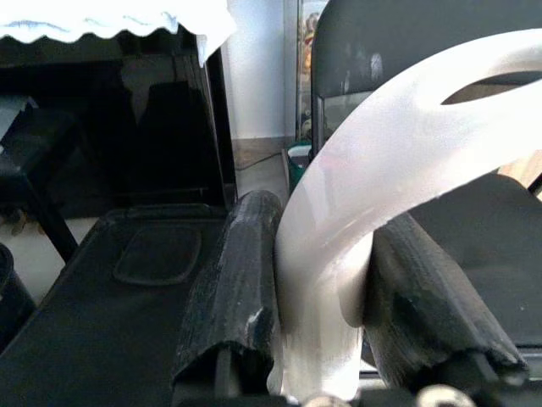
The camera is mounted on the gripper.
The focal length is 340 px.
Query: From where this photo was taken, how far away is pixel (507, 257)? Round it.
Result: 52 cm.
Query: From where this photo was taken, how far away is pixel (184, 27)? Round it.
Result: 57 cm.
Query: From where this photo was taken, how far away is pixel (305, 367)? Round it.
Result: 8 cm.
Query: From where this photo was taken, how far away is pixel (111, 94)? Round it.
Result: 85 cm.
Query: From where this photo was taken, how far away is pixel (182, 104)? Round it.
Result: 86 cm.
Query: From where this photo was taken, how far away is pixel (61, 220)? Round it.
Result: 81 cm.
